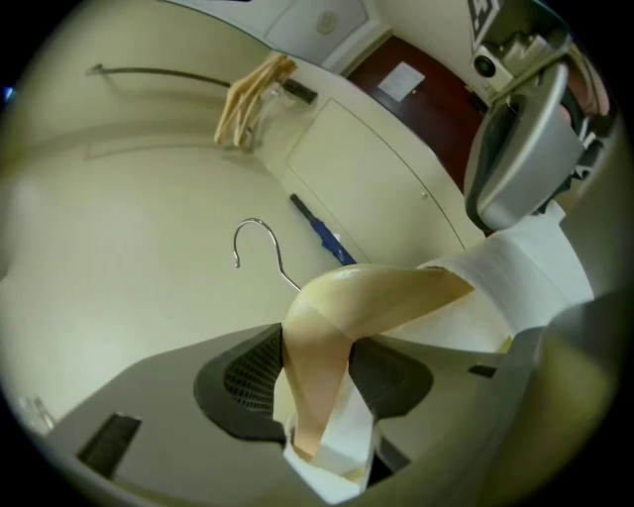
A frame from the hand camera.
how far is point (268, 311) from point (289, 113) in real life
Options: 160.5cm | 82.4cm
82.4cm
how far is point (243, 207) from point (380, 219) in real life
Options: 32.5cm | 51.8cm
51.8cm
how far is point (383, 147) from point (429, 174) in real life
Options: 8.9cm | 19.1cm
19.1cm
